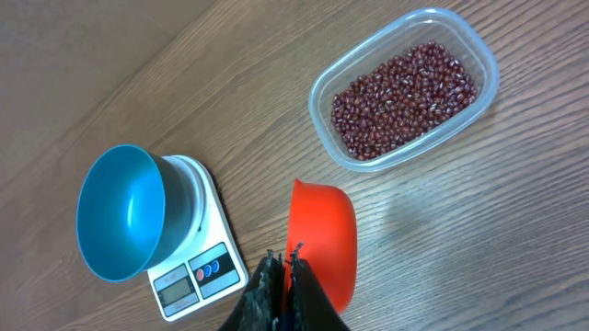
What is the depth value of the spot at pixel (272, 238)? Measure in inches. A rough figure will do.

15

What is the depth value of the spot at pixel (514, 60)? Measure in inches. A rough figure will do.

12

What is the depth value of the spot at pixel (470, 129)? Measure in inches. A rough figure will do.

12

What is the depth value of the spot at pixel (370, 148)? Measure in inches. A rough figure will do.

12

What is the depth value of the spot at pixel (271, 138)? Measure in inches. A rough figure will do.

16

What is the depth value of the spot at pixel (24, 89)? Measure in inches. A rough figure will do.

20

